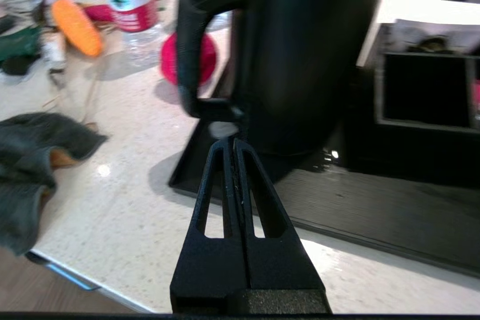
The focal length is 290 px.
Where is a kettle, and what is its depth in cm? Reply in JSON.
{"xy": [298, 37], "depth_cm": 22.0}
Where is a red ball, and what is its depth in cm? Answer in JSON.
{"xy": [167, 59], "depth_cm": 36.3}
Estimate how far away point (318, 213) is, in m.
0.294
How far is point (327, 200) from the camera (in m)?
0.301
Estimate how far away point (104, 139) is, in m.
0.368
